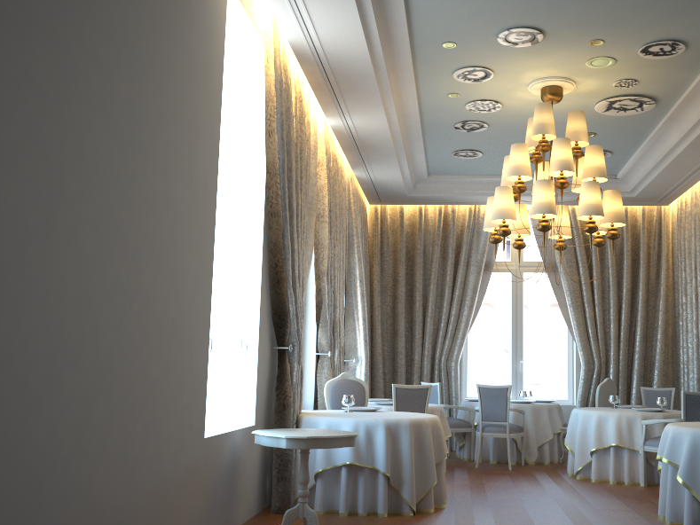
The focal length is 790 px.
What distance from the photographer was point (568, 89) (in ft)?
27.3

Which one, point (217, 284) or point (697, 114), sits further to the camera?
point (697, 114)

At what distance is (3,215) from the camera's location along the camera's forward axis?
118 inches

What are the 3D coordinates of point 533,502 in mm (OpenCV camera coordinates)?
(1805, 2360, 7646)

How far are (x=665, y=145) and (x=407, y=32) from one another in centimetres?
460

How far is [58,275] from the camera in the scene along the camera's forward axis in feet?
11.2

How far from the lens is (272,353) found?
24.1 feet

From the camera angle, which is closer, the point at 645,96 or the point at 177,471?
the point at 177,471

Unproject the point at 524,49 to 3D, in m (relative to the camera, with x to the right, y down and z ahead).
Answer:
(1.67, -2.03, 7.44)

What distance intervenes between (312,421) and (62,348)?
388 cm

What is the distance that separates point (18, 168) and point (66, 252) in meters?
0.49

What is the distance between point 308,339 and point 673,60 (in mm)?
5126

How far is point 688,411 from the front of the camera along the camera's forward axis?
852 centimetres

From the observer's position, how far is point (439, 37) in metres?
7.26

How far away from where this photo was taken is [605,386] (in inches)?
430

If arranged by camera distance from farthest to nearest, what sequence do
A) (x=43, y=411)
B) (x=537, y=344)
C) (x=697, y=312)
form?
(x=537, y=344) > (x=697, y=312) > (x=43, y=411)

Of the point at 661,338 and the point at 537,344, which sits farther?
the point at 537,344

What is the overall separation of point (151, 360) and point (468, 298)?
8941 mm

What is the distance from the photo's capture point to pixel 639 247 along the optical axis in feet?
42.4

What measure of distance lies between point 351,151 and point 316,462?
4599mm

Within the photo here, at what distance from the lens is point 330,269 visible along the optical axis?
9.63m

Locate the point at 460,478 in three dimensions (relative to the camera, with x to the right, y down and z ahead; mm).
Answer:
(1323, 2578, 9318)

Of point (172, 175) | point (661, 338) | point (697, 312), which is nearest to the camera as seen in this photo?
point (172, 175)
